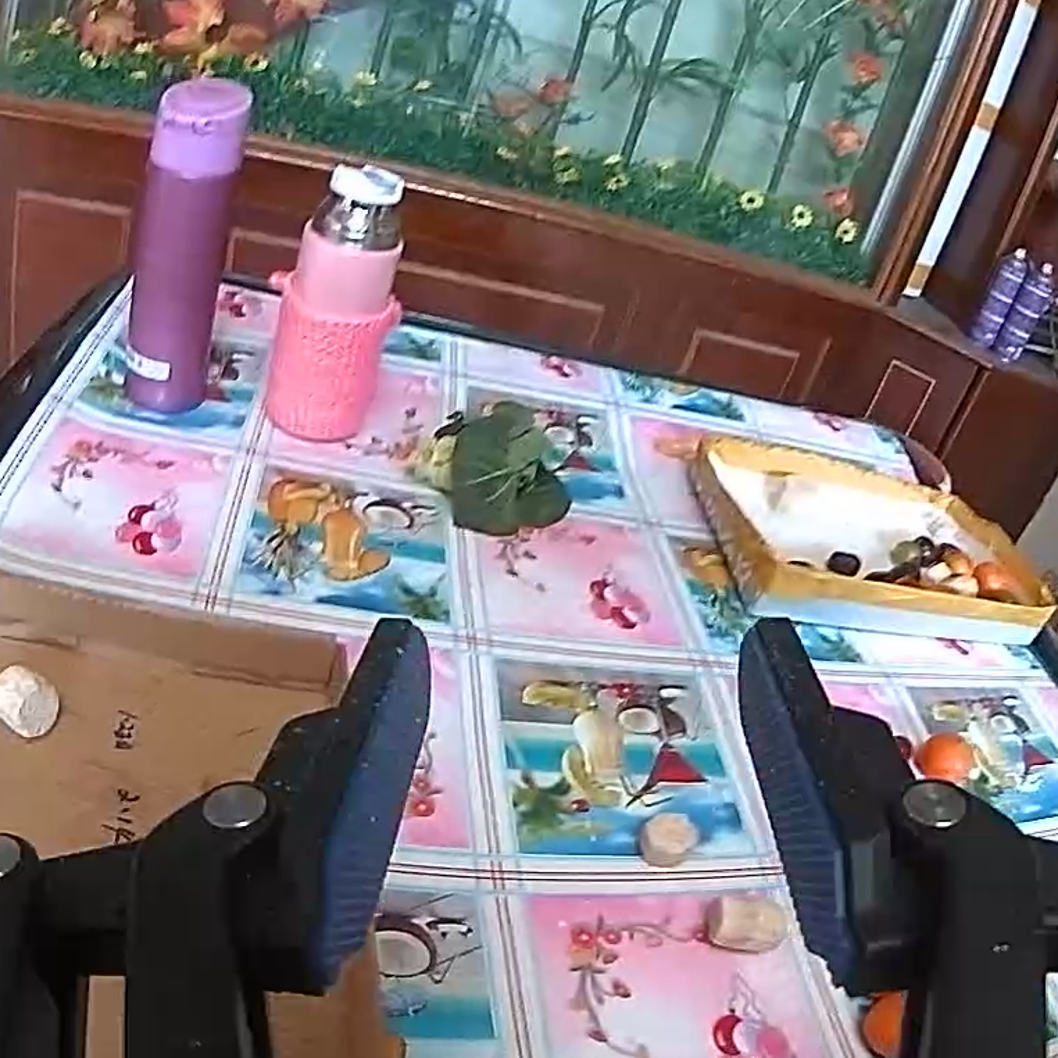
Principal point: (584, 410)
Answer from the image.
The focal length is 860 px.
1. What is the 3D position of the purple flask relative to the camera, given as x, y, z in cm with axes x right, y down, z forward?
-26.2, -11.0, 50.5
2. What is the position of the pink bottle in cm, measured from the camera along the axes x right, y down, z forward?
-16.7, -5.8, 54.6
